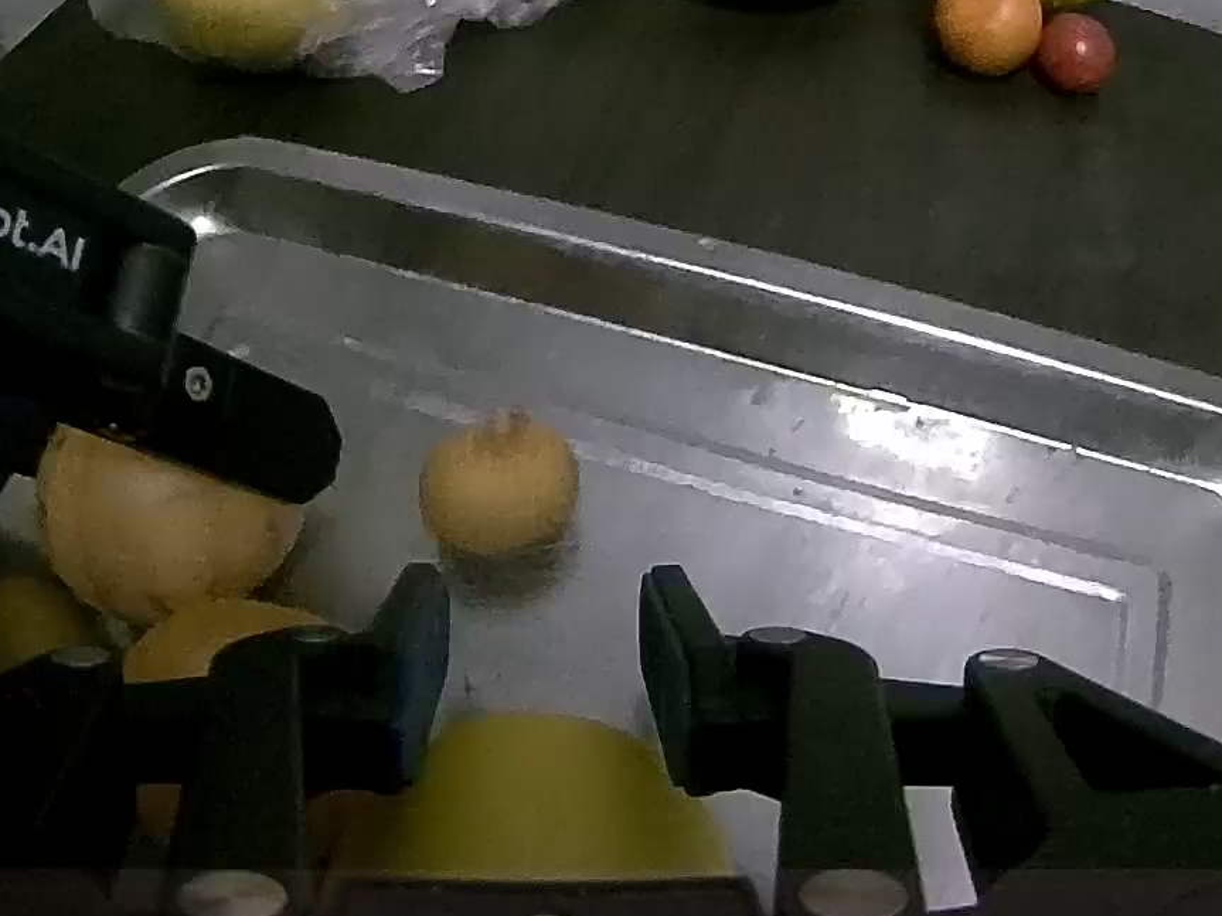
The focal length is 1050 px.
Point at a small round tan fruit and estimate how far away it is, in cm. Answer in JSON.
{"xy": [499, 490], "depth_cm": 18.2}
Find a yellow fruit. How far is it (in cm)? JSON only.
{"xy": [548, 794], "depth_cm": 11.6}
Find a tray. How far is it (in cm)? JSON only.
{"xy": [817, 313], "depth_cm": 22.1}
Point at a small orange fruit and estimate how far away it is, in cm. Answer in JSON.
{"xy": [987, 19], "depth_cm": 27.4}
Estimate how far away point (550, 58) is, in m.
0.304
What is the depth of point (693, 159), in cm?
27.4
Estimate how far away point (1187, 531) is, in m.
0.196
